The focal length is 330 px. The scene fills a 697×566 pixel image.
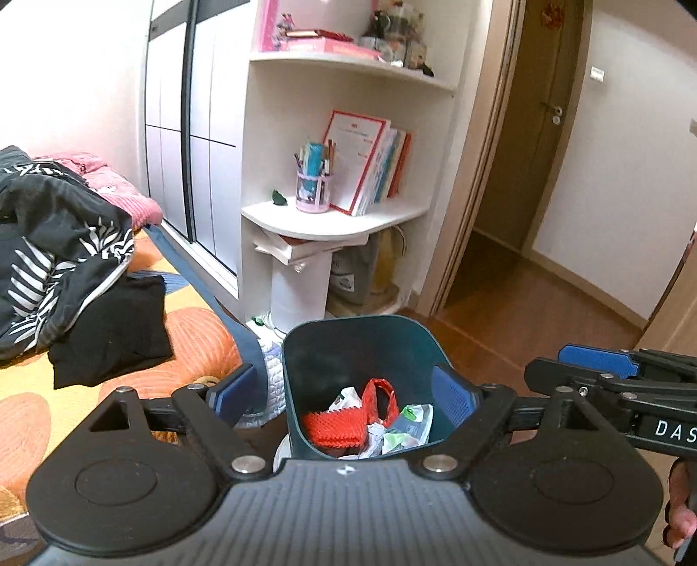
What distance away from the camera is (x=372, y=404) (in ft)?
1.739

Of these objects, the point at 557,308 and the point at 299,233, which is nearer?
the point at 299,233

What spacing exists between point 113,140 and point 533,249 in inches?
102.10

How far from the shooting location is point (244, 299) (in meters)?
1.034

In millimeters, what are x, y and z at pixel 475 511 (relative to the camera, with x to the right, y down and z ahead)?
(23, 39, 45)

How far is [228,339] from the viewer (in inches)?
20.16

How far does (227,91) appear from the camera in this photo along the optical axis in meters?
0.798

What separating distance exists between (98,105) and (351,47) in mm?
1391

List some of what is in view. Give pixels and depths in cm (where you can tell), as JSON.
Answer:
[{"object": "red bag handle", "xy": [380, 398], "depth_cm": 57.7}, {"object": "teal trash bin", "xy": [362, 348], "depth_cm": 54.2}, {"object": "red foam net sleeve", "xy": [336, 429]}, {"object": "white corner shelf", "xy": [331, 221], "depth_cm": 84.9}, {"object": "bed", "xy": [191, 340], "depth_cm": 48.1}, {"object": "wood floor", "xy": [513, 348], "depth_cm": 119.6}]

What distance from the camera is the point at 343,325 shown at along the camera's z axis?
19.76 inches

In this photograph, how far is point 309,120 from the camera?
0.847 m

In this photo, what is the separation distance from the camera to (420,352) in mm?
509

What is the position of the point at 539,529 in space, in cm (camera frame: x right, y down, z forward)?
(3.2, 4.0, 3.6)

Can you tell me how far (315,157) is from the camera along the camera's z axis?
30.81 inches

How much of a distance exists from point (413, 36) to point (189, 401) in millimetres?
1075

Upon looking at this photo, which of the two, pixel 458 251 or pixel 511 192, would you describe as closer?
pixel 458 251

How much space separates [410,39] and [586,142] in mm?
1408

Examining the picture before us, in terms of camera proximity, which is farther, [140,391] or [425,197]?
[425,197]
